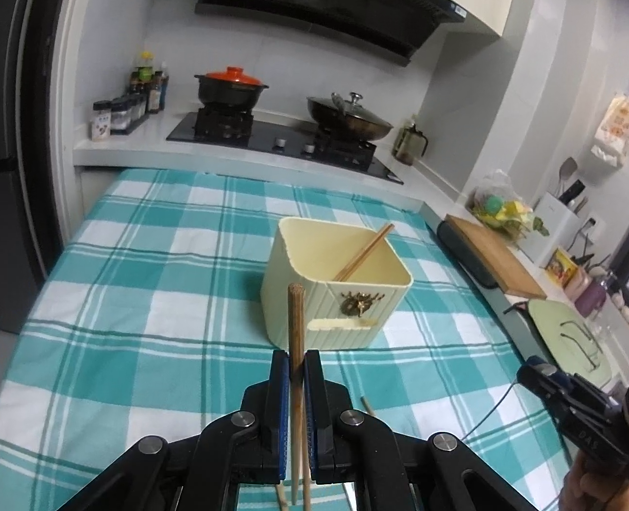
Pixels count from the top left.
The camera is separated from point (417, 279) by 61.0 centimeters.
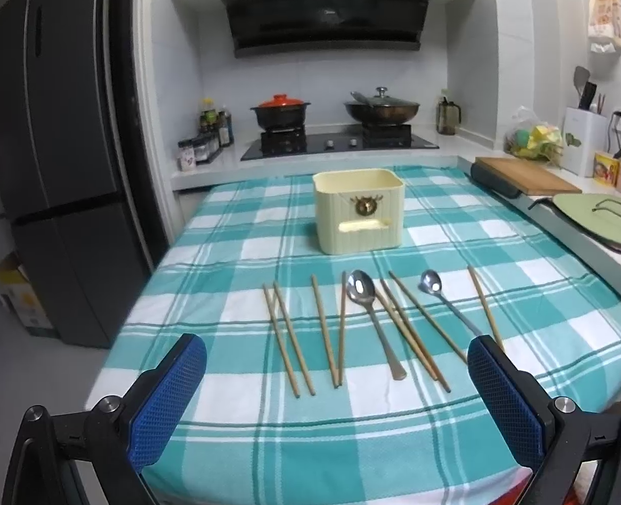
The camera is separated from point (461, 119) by 128.5 centimeters.
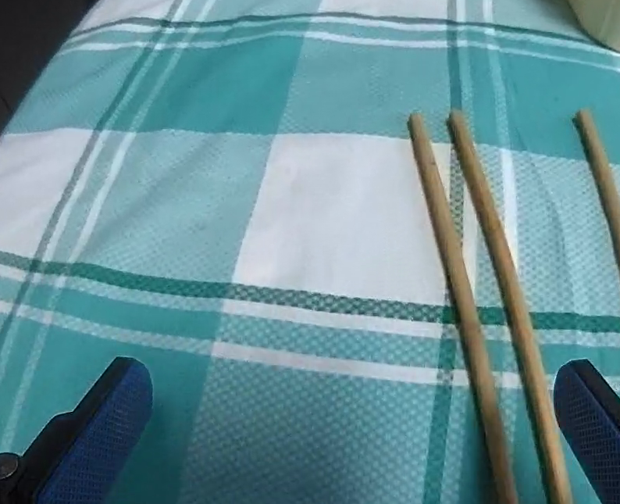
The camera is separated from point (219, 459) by 14.4 centimeters.
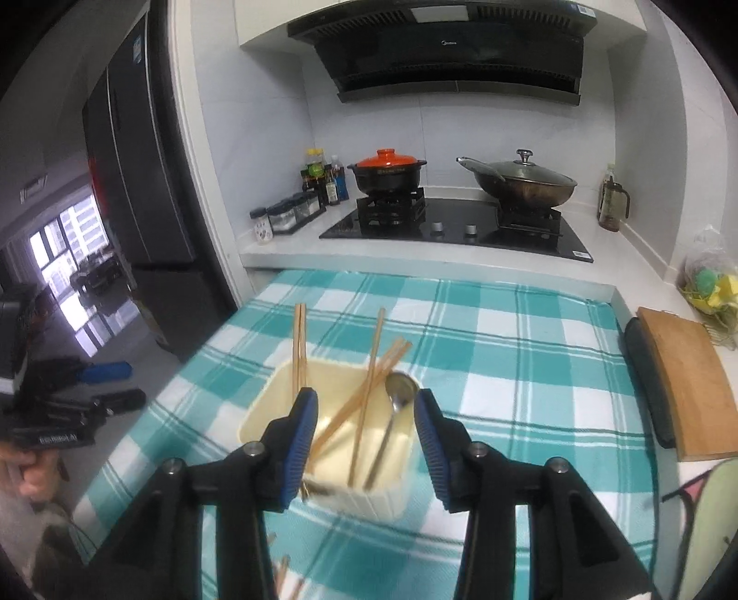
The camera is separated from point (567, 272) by 49.4 centimeters.
